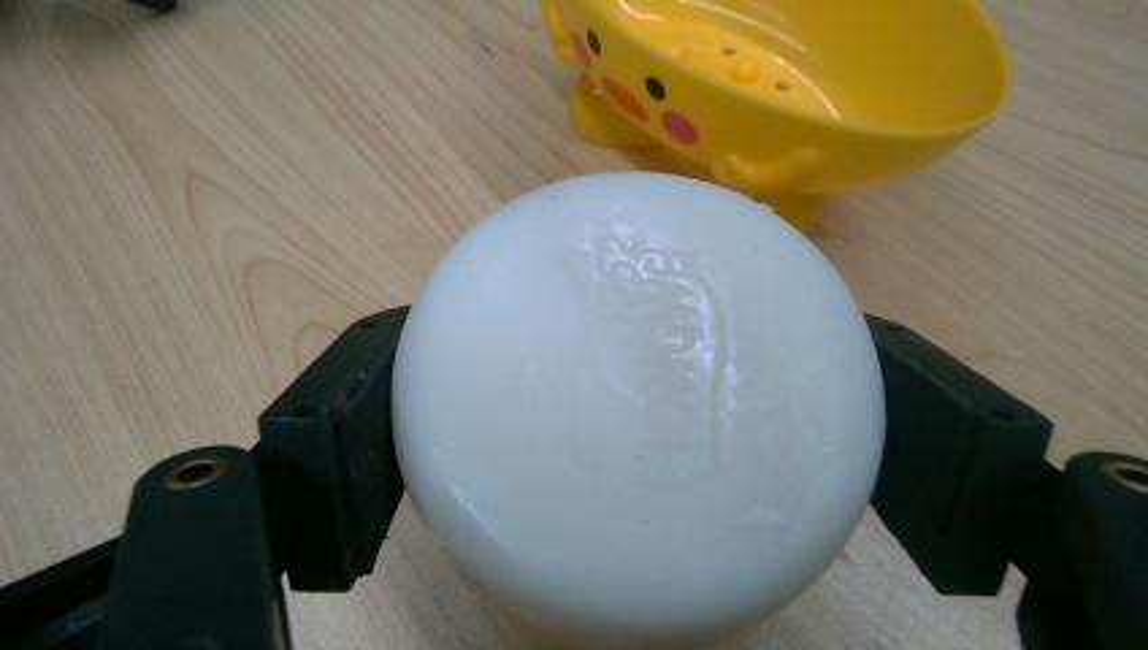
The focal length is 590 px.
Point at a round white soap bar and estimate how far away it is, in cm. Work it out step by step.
Position in the image: (640, 413)
Endpoints: (393, 410), (881, 410)
Apparent size = 881 - 393 = 488 px
Physical size ≈ 6.2 cm
Distance = focal length · physical size / apparent size = 590 · 6.2 / 488 = 7.5 cm
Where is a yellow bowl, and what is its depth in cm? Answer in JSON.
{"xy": [819, 82], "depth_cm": 16.4}
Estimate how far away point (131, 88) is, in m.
0.208
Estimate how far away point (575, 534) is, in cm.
6.7
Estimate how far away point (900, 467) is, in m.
0.082
